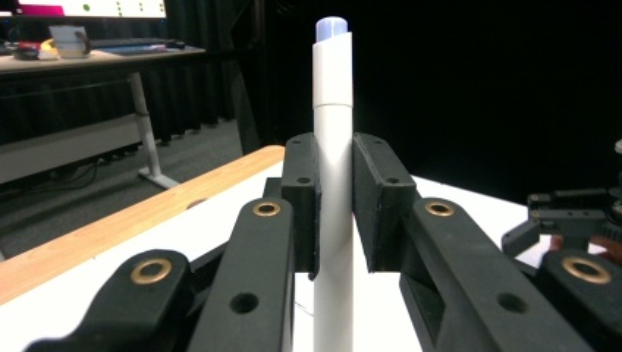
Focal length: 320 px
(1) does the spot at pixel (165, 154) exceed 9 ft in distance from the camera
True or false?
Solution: false
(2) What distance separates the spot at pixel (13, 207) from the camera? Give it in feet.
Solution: It's about 5.1 ft away.
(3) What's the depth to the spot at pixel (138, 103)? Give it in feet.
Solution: It's 5.1 ft away.
